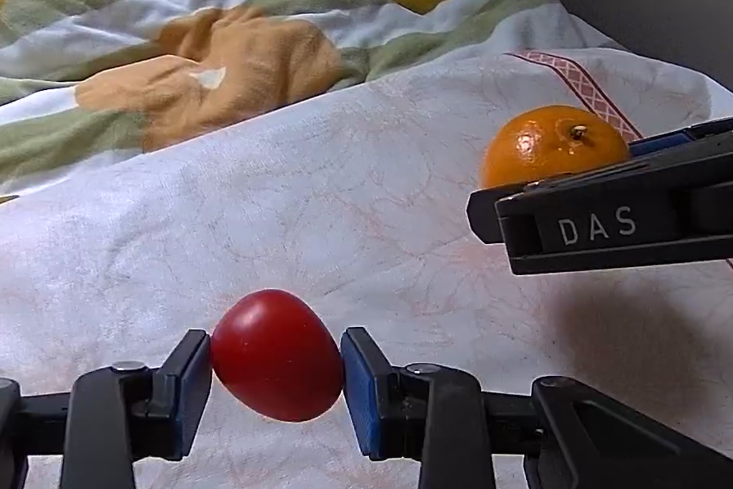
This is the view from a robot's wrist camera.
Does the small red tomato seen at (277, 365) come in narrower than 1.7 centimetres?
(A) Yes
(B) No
(B) No
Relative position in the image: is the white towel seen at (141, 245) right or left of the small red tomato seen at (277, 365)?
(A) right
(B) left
(B) left
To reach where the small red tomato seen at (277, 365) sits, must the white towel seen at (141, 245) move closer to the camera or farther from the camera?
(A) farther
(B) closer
(B) closer
